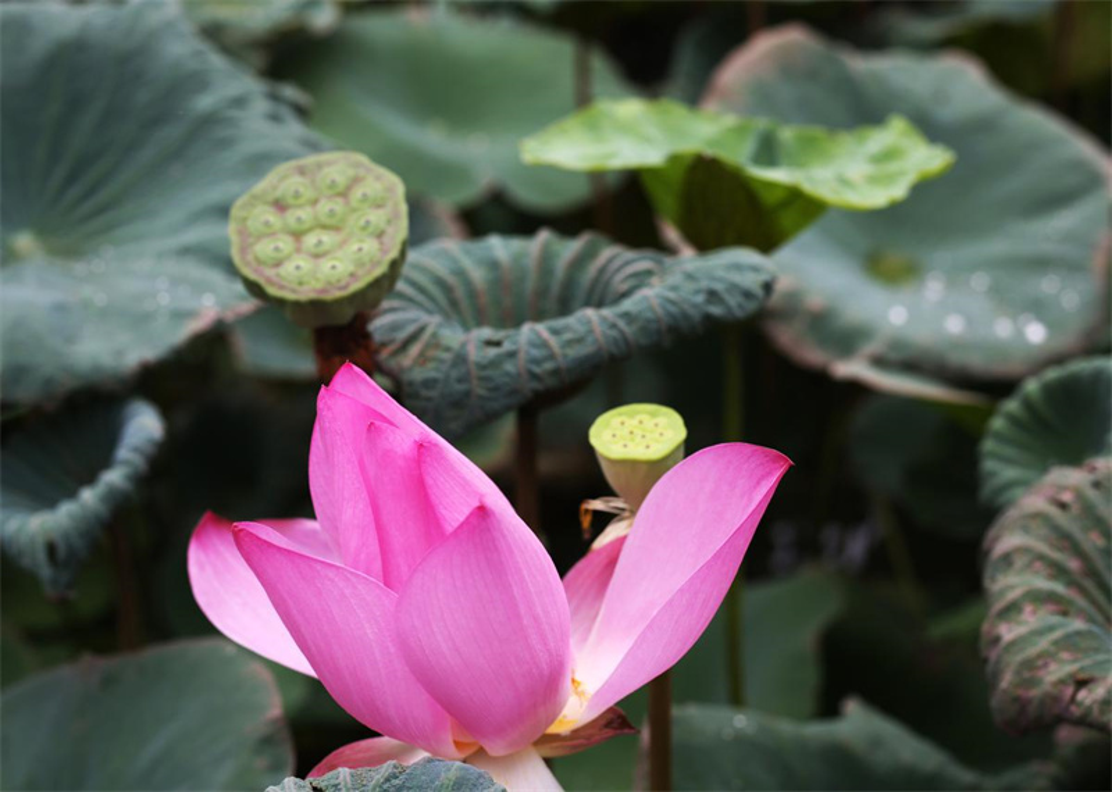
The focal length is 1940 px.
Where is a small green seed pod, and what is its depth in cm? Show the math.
Pixel: (321, 236)
Edges: (239, 274), (405, 198)
Span in the image = √((405 - 239)² + (274 - 198)²) = 183 px
True span ≈ 6.8 cm
Depth = focal length × true span / span in the image = 1940 × 6.8 / 183 = 72.1 cm
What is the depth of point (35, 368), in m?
0.869
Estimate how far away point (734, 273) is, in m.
0.776
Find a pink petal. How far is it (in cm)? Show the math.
Pixel: (676, 566)
Edges: (581, 719), (751, 446)
Span in the image = √((751 - 581)² + (719 - 446)²) = 322 px
True span ≈ 10.3 cm
Depth = focal length × true span / span in the image = 1940 × 10.3 / 322 = 62.1 cm
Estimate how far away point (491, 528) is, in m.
0.584
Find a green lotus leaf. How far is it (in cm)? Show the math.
Pixel: (738, 166)
Edges: (521, 149), (943, 170)
Span in the image = √((943 - 521)² + (170 - 149)²) = 423 px
True span ≈ 19.0 cm
Depth = focal length × true span / span in the image = 1940 × 19.0 / 423 = 87.1 cm
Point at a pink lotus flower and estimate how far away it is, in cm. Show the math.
Pixel: (469, 591)
Edges: (193, 582), (723, 595)
Span in the image = √((723 - 193)² + (595 - 582)²) = 530 px
True span ≈ 16.7 cm
Depth = focal length × true span / span in the image = 1940 × 16.7 / 530 = 61.1 cm
